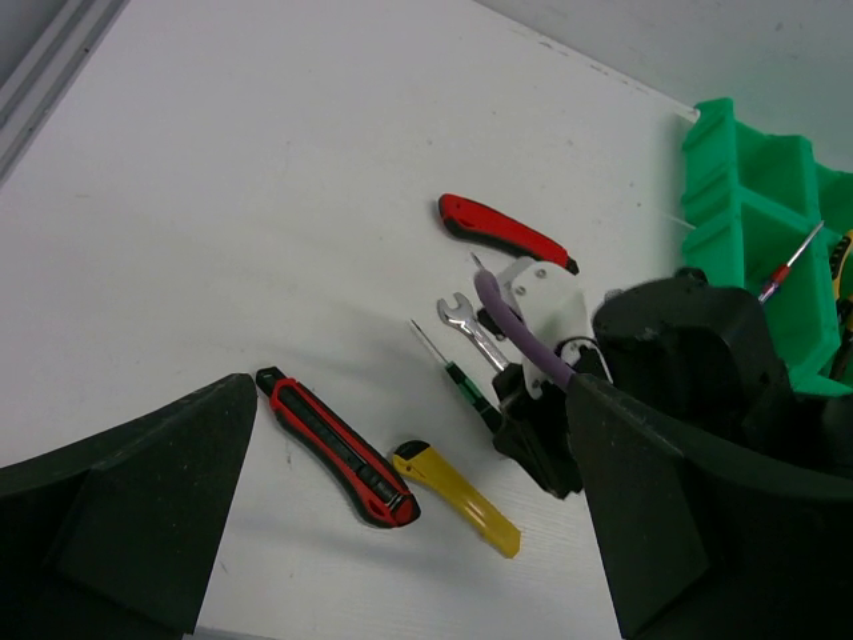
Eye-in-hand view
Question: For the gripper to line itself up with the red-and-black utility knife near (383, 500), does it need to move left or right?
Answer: left

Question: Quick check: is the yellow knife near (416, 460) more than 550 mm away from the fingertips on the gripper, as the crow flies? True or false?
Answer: False.

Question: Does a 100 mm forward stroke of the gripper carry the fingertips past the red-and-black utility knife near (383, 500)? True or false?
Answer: True.

